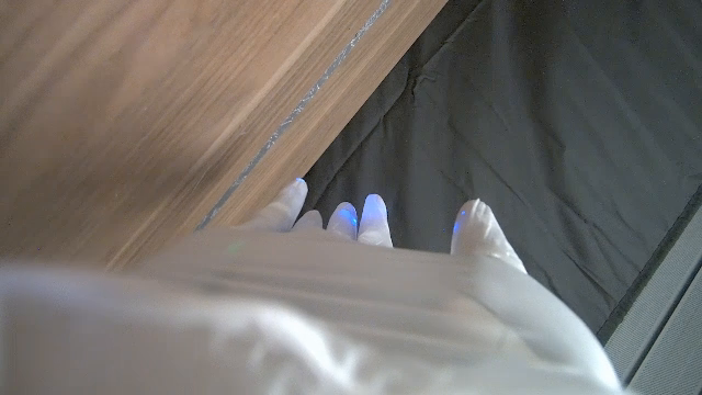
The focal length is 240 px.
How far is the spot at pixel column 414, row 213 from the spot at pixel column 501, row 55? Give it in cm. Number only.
43.4
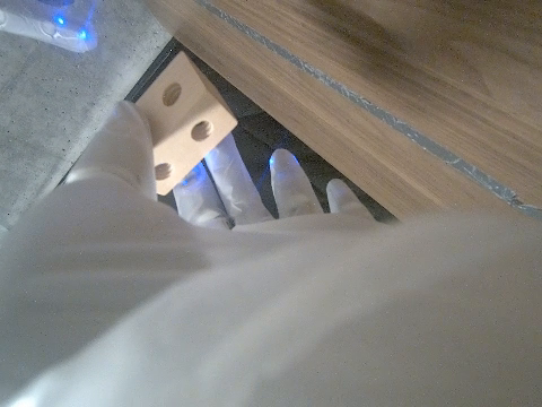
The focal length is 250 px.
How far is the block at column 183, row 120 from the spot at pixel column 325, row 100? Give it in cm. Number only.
25.1
